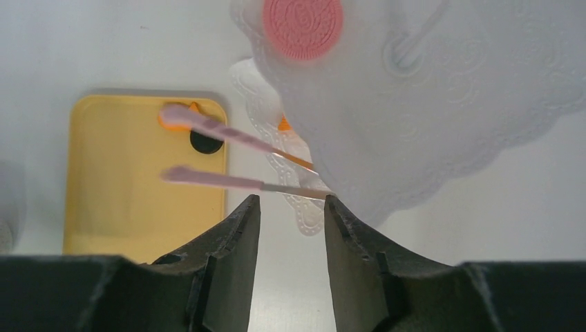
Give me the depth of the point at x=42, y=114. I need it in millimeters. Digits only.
421

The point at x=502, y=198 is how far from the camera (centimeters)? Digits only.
41.5

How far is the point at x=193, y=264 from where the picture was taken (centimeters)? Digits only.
6.7

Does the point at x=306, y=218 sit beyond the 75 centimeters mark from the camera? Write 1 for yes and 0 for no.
0

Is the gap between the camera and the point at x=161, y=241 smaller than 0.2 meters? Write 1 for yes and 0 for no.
0

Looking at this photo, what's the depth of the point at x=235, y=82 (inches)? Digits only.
16.5

